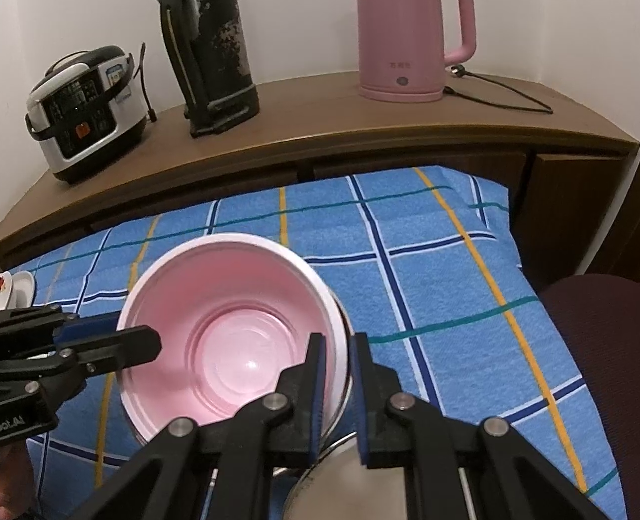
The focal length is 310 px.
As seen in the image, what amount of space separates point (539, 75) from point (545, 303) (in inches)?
29.20

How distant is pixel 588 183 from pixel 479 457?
2.036 ft

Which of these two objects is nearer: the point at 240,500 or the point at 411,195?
the point at 240,500

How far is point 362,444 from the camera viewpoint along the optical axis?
70 mm

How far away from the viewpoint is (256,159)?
345 mm

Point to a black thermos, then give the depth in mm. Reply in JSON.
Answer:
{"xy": [210, 36], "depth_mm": 304}

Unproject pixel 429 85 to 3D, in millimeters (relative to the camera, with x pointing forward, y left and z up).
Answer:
(392, -166, 270)

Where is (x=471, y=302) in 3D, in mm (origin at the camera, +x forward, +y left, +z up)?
(207, -114, -32)

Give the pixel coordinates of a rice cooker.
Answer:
(86, 110)

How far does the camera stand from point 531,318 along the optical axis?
0.186 m

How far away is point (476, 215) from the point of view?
0.918 ft

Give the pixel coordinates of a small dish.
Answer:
(4,292)

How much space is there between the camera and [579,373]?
14.8 cm

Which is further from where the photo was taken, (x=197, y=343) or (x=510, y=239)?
(x=510, y=239)

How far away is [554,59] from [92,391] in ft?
3.672

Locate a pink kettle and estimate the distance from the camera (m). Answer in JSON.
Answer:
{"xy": [409, 33], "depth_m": 0.338}

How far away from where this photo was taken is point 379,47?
36.7 cm

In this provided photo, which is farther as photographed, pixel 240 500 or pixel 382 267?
pixel 382 267

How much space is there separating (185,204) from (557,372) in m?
0.430

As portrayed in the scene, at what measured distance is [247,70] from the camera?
0.381m

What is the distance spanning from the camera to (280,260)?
0.146 m
